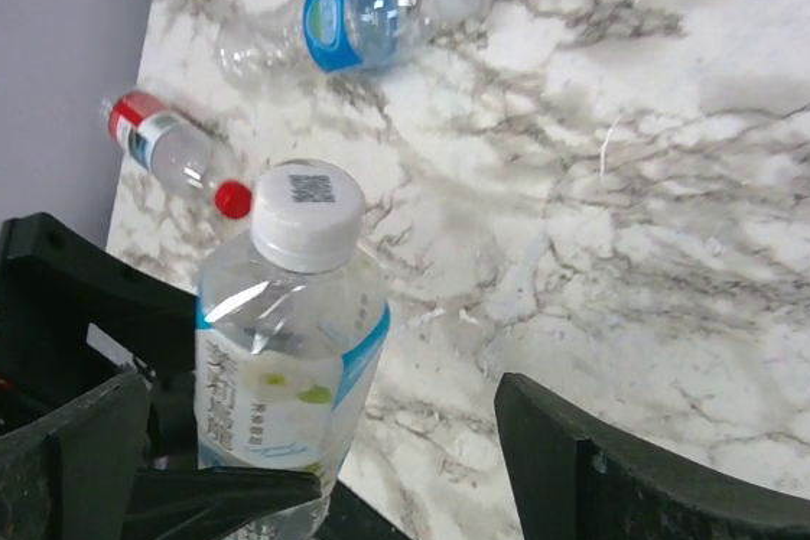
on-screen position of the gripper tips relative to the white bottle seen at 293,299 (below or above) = below
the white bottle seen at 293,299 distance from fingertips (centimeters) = 4
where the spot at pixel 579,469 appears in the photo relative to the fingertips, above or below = below
